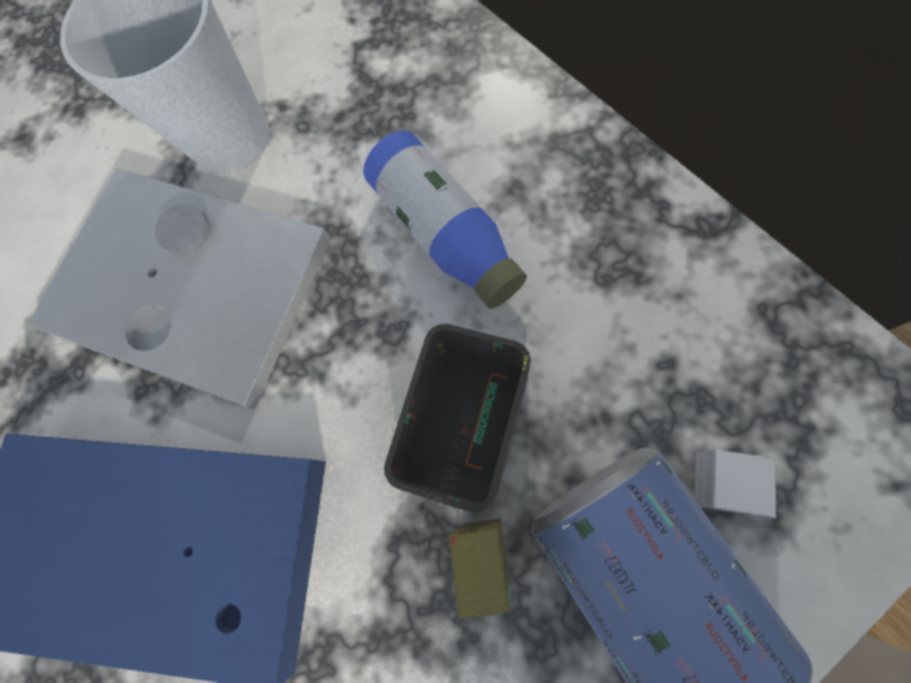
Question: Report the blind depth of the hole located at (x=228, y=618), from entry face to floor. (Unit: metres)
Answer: 0.010 meters

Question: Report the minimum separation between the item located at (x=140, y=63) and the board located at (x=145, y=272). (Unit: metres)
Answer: 0.021 meters

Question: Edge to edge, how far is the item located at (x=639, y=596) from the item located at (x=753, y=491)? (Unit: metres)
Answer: 0.010 meters

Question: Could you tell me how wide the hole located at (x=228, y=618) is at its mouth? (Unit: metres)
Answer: 0.014 meters

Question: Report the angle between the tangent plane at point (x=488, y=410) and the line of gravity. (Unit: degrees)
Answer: 90°

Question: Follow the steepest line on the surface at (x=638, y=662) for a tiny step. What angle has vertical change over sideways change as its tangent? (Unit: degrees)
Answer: 50°

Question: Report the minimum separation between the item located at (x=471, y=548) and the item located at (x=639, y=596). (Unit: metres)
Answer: 0.015 meters

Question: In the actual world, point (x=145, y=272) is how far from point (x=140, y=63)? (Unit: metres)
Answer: 0.135 meters

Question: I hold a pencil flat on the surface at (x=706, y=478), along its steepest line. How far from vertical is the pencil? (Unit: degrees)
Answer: 0°

